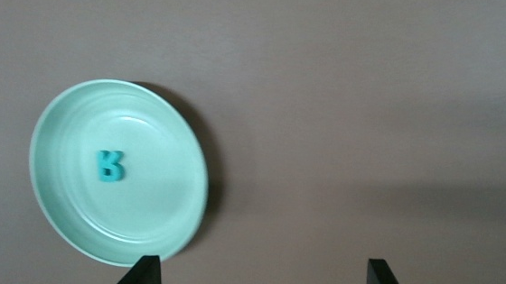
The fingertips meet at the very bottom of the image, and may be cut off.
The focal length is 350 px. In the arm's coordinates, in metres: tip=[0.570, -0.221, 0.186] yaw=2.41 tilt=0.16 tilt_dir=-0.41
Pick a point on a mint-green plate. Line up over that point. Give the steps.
Mint-green plate: at (167, 212)
Going straight down, the gripper lands at: (306, 178)
Error right in the image ≈ -0.149 m
Error up in the image ≈ -0.037 m
Image right, in the arm's axes = (cos(yaw), sin(yaw)) = (cos(2.41), sin(2.41)) = (-0.744, 0.668)
Image up, in the arm's axes = (-sin(yaw), cos(yaw)) = (-0.668, -0.744)
Move = error right × image right + error up × image up = -0.149 × (-0.744, 0.668) + (-0.037) × (-0.668, -0.744) = (0.136, -0.072) m
Target = tip + move = (0.570, -0.221) + (0.136, -0.072) = (0.706, -0.293) m
Length of the move = √(0.136² + (-0.072)²) = 0.154 m
Already lined up (within 0.02 m)? 0.154 ≥ 0.02, so no
